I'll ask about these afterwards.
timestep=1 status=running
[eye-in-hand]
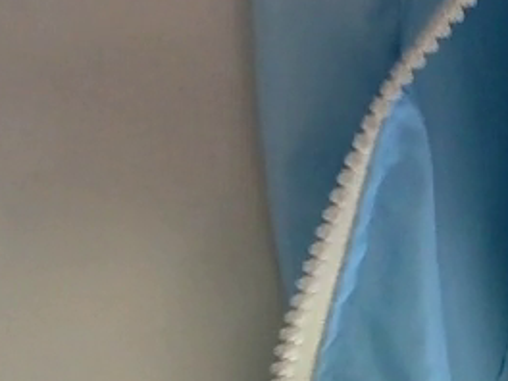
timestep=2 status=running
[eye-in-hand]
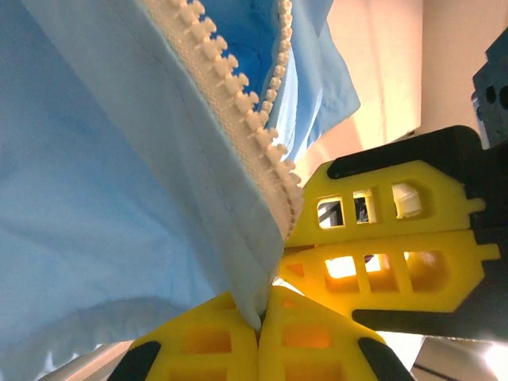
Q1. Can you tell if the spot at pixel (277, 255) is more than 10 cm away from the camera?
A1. no

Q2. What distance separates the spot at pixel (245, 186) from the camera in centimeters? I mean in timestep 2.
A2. about 7.0 cm

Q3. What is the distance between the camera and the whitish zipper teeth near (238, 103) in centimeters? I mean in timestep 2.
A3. about 6.8 cm

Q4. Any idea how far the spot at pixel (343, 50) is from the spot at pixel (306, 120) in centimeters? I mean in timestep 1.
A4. about 1.6 cm

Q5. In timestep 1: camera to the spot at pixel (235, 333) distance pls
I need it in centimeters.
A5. about 17.1 cm

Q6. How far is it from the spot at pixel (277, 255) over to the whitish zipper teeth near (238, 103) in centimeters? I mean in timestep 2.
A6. about 3.8 cm

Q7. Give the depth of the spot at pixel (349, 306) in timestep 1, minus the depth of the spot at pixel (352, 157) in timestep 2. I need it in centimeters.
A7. 6.1 cm

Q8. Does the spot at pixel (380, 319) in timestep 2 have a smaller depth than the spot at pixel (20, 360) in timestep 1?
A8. yes

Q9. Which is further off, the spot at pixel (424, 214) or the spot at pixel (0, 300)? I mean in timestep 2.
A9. the spot at pixel (0, 300)

